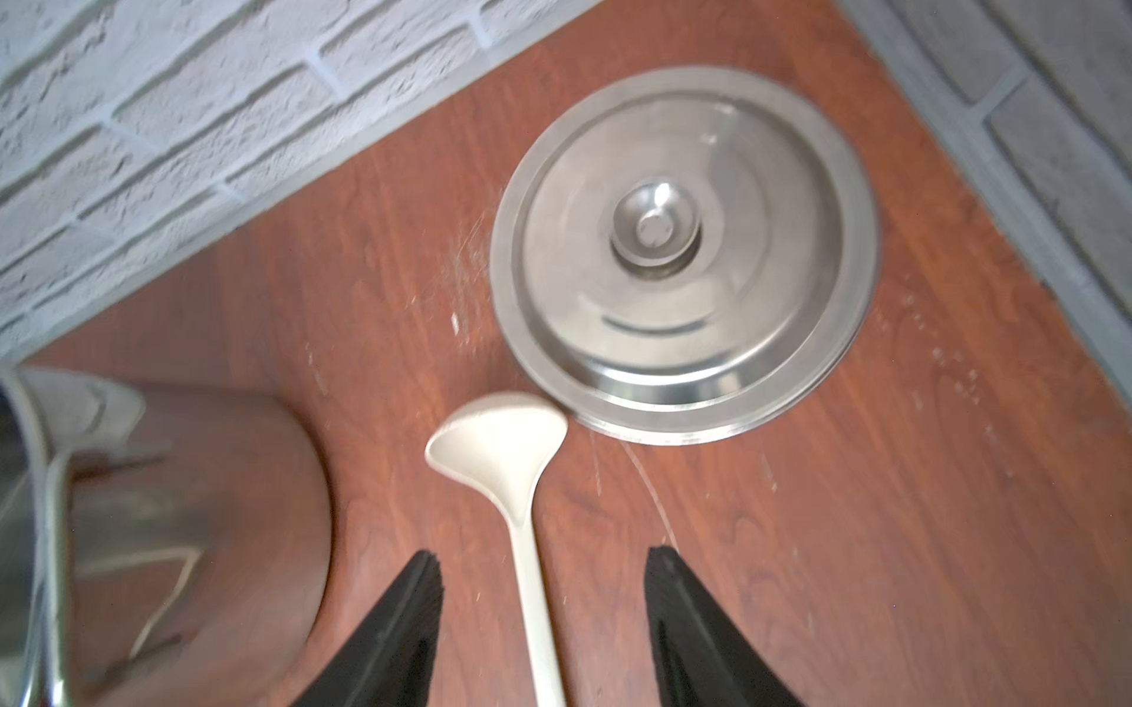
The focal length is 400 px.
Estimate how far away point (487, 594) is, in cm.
27.8
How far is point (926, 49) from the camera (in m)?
0.26
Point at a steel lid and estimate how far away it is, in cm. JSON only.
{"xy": [685, 239], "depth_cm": 25.4}
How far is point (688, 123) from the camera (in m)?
0.27
